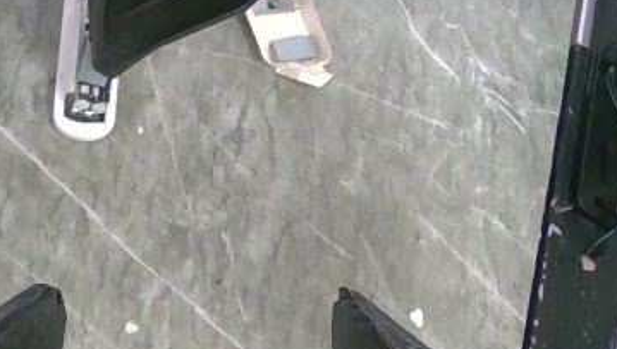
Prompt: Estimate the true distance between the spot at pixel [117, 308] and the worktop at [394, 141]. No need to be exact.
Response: about 19 cm

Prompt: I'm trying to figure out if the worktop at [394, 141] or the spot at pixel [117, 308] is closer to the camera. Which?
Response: the spot at pixel [117, 308]

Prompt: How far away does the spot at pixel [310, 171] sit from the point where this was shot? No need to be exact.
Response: about 41 cm

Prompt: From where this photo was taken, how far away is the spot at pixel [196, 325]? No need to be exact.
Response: about 36 cm

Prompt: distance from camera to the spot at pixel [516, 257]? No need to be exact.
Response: about 46 cm

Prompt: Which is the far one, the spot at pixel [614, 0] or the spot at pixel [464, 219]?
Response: the spot at pixel [614, 0]

